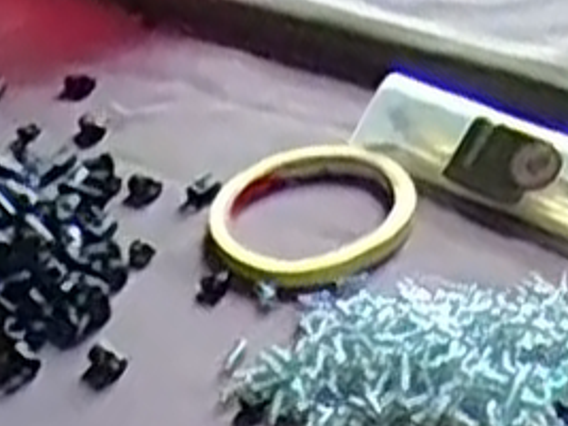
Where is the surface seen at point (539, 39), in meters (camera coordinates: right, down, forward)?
(0.134, -0.091, 0.722)

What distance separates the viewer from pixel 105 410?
53.7 centimetres

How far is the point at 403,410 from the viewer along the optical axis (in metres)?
0.491

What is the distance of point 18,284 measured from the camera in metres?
0.578

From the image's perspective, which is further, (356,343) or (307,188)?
(307,188)

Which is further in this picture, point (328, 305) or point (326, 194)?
point (326, 194)

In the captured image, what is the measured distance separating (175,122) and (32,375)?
0.680ft

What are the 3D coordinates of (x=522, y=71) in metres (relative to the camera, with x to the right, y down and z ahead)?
(0.122, -0.072, 0.701)

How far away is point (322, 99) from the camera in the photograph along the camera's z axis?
2.360 ft

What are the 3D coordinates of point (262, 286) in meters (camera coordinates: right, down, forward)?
(-0.009, 0.031, 0.584)

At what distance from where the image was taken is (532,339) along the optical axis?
52.9 centimetres

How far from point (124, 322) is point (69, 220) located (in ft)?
0.251

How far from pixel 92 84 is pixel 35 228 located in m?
0.168

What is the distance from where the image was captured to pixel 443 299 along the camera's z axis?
55.0cm

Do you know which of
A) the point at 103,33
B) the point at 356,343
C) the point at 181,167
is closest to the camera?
the point at 356,343

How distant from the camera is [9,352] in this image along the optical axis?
1.831ft

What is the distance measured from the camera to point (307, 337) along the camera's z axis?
553 millimetres

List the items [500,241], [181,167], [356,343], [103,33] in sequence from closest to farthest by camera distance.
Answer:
[356,343], [500,241], [181,167], [103,33]

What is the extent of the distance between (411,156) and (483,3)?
150 mm

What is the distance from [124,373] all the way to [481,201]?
179mm

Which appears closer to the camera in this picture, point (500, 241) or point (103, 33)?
point (500, 241)

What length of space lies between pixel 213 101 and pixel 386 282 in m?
0.202

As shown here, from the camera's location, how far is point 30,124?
733mm
